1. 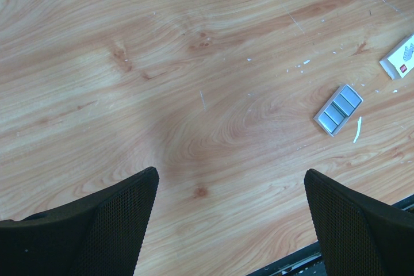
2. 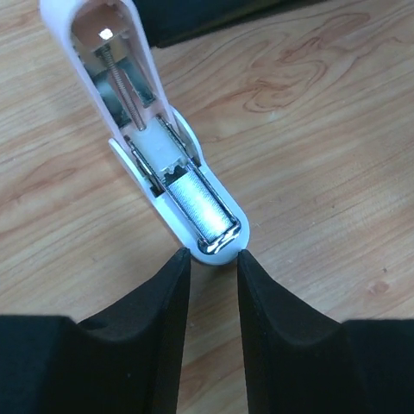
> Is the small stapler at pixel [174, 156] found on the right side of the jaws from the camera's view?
nope
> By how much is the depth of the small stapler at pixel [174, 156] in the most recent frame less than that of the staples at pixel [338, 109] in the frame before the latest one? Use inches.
5.9
